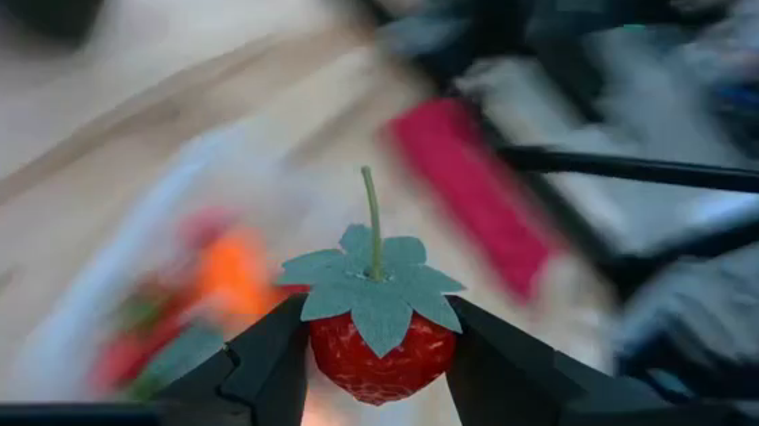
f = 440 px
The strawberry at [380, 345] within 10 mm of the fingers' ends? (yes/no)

No

